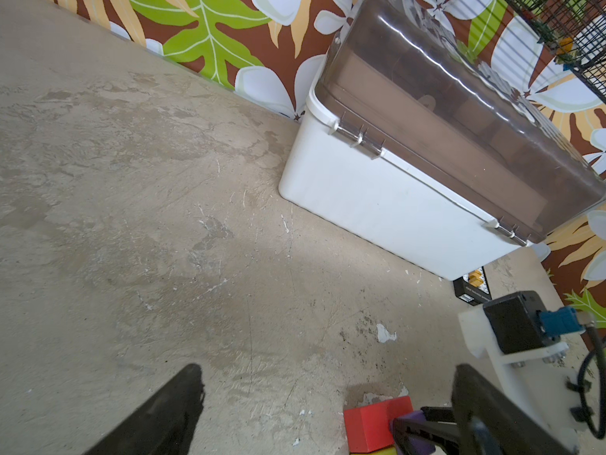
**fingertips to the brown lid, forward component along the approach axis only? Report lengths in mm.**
201 mm

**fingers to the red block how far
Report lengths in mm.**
168 mm

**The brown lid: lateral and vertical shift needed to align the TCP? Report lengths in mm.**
115 mm right, 67 mm up

